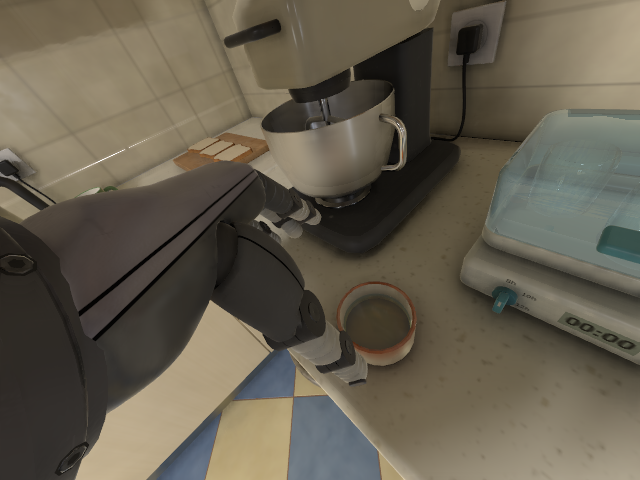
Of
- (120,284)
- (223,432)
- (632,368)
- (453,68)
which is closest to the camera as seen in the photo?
(120,284)

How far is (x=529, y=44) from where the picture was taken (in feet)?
1.318

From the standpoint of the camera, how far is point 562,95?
41.1 cm

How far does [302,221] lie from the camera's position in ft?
0.616

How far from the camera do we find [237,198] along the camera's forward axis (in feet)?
0.297

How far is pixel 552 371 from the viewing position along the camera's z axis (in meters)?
0.223

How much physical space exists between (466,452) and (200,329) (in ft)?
2.547

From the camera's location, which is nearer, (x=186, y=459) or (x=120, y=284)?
(x=120, y=284)

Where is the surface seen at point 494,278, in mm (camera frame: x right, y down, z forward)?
(188, 41, 258)

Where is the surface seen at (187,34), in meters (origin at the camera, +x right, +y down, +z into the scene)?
(-0.504, -0.782, 0.912)

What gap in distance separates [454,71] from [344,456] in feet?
4.018

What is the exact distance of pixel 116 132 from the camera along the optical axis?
0.879 metres

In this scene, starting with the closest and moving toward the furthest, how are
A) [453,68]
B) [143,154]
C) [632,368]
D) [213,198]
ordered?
[213,198]
[632,368]
[453,68]
[143,154]

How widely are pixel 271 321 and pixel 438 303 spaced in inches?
10.64

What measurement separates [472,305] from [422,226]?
148 millimetres

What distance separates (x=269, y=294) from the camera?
0.080 m

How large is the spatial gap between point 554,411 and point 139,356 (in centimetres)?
30.9

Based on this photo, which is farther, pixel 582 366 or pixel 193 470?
pixel 193 470

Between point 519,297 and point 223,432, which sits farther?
point 223,432

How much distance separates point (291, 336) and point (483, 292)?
28.0cm

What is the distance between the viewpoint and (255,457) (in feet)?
3.098

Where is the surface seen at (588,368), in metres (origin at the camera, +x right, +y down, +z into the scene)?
(0.245, 0.117, 0.218)

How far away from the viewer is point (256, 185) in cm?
10.9
